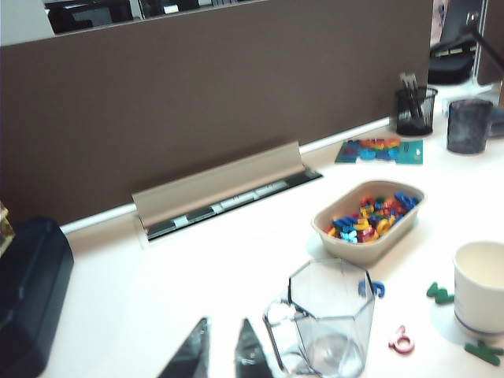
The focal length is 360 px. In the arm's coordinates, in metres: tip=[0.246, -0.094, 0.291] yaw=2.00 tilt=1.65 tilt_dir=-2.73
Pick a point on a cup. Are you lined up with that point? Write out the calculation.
Cup: pixel (478, 261)
Going straight down, the gripper lands: below the image
Offset right in the image: about 0.207 m
Offset up in the image: about 0.251 m
Image right, in the arm's axes = (cos(yaw), sin(yaw)) = (cos(2.00), sin(2.00)) = (-0.416, 0.909)
Image up, in the arm's axes = (-sin(yaw), cos(yaw)) = (-0.909, -0.416)
Move = offset right * image right + offset up * image up = 0.207 * (-0.416, 0.909) + 0.251 * (-0.909, -0.416) = (-0.314, 0.084) m
Goal = tip + move = (0.246, -0.094) + (-0.314, 0.084) = (-0.068, -0.010) m
Distance to move = sqrt((-0.314)^2 + 0.084^2) = 0.325 m
Lined up (within 0.02 m)? 0.325 >= 0.02, so no
